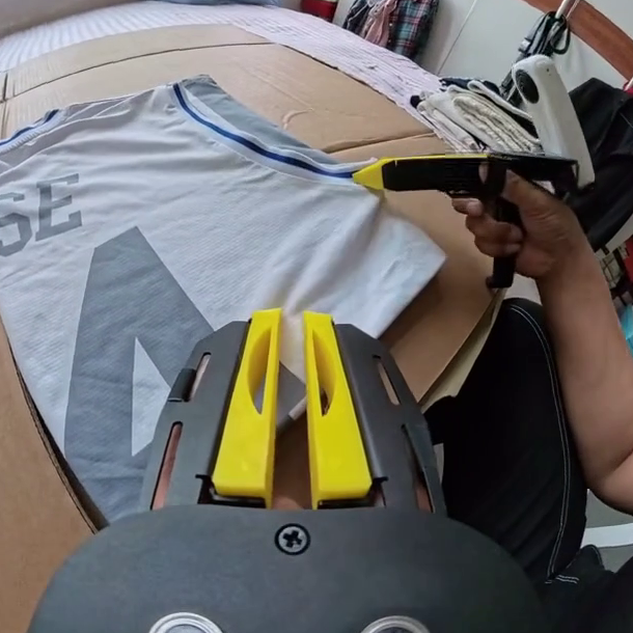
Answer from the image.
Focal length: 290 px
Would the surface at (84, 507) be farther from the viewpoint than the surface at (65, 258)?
Nope
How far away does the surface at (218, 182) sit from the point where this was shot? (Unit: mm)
Somewhere near 258 millimetres.
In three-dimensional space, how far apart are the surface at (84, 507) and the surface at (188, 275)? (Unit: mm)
Straight line: 189 millimetres.
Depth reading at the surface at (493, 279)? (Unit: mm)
Estimated at 303 millimetres.
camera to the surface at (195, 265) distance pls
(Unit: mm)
Maybe 218 millimetres.
